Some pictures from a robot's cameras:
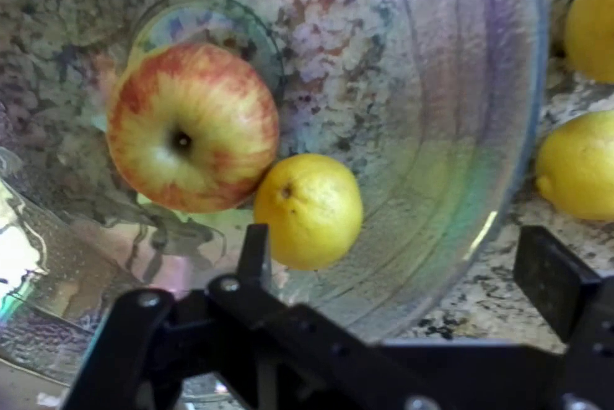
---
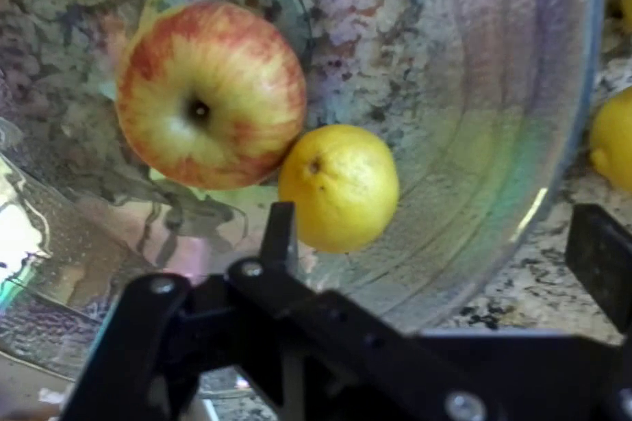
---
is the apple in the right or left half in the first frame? left
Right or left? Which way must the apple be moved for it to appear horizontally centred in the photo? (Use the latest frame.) right
